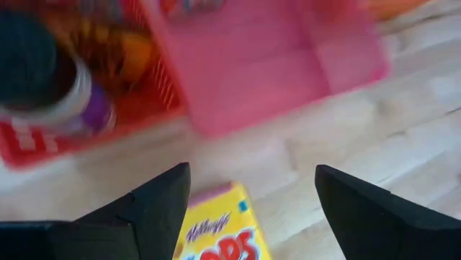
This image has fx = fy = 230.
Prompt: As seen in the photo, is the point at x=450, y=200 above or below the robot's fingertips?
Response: below

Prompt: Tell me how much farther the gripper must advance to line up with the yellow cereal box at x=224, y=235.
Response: 39mm

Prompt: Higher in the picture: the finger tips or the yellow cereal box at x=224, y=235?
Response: the finger tips

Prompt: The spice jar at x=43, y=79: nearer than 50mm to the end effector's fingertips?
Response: no

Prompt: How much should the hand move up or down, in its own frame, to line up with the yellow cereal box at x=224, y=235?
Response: down by 75mm

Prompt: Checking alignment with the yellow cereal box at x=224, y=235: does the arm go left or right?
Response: left

